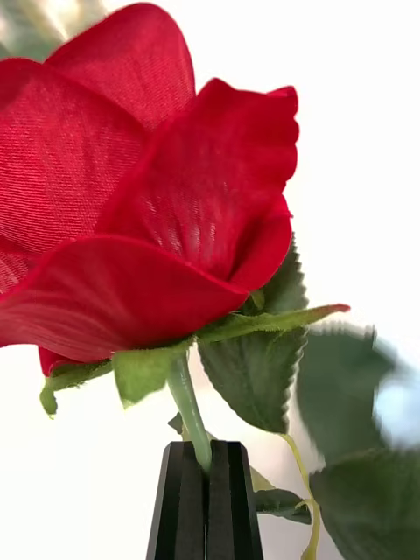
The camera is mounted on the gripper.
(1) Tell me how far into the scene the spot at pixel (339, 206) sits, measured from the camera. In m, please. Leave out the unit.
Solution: 0.203
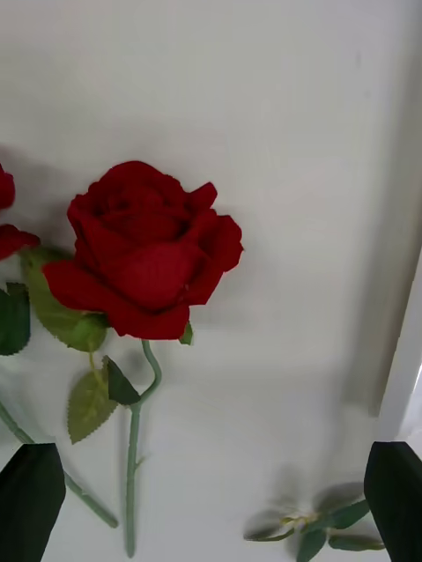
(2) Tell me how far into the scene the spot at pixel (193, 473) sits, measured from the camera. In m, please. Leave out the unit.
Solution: 0.269
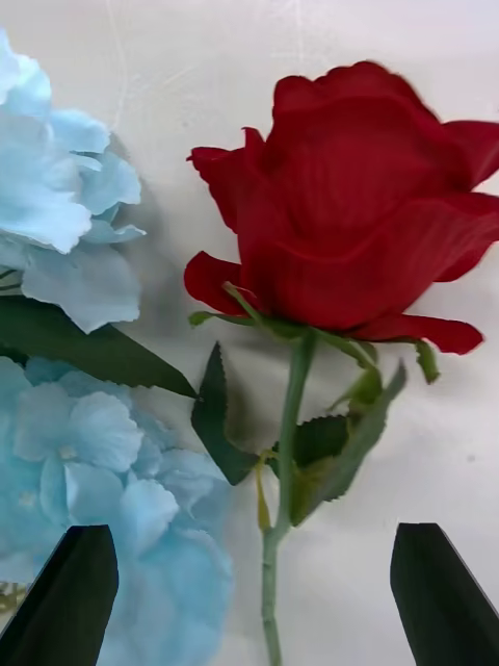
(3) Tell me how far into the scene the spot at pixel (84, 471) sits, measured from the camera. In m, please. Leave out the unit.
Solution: 0.132
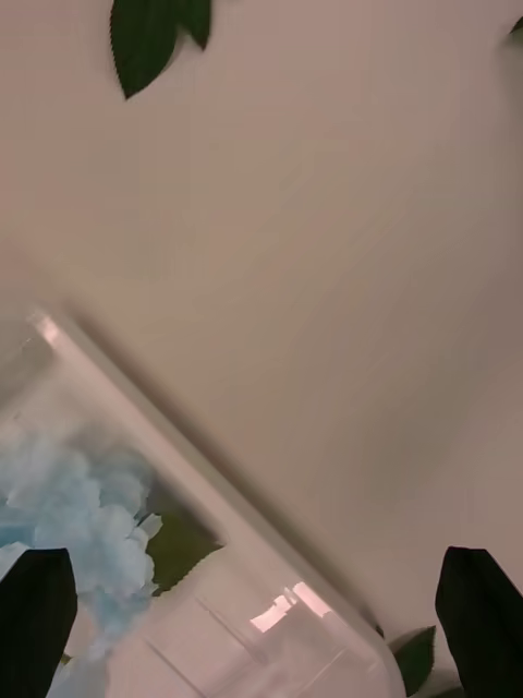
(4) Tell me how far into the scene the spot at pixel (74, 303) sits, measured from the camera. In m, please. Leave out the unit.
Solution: 0.303
